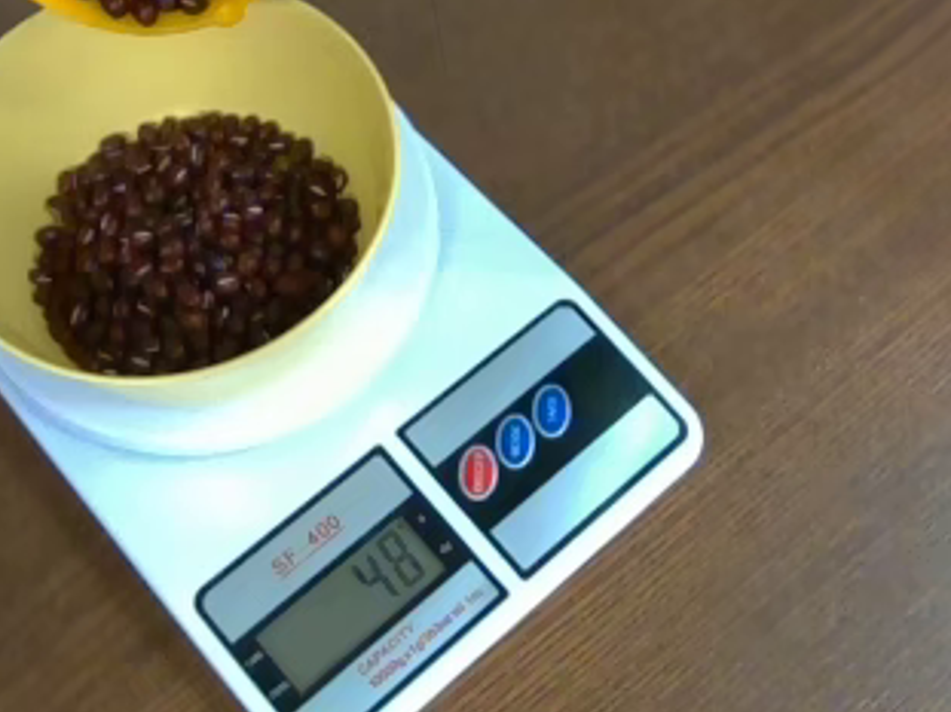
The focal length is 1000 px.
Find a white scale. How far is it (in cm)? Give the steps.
Pixel: (362, 511)
Opposite edges: (142, 569), (540, 251)
Size in the image = sqrt((540 - 142)^2 + (569 - 251)^2) = 509 px
Real size ≈ 15.1 cm
Depth = focal length * real size / size in the image = 1000 * 15.1 / 509 = 29.7 cm
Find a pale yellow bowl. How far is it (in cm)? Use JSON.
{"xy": [68, 84], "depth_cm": 27.8}
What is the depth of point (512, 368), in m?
0.29
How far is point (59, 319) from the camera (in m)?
0.28
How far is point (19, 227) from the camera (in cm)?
27.9
